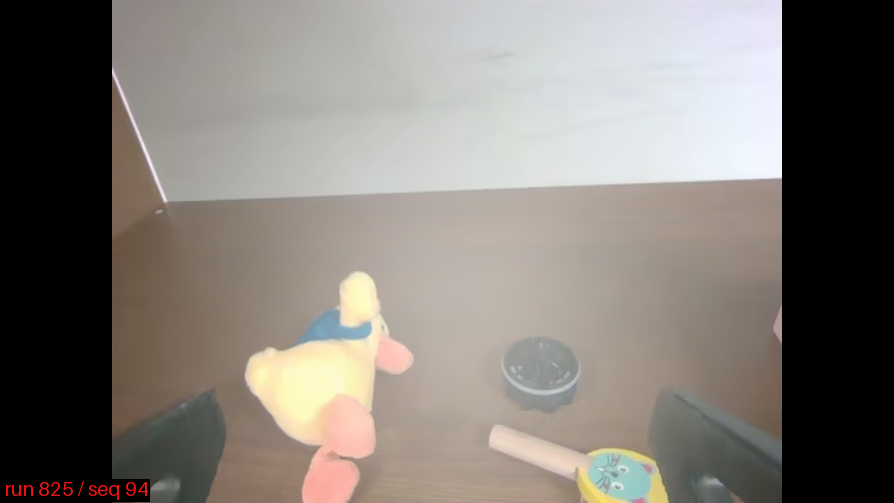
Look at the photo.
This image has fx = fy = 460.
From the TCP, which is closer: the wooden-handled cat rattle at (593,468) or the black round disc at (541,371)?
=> the wooden-handled cat rattle
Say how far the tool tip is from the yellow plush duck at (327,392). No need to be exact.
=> around 19 cm
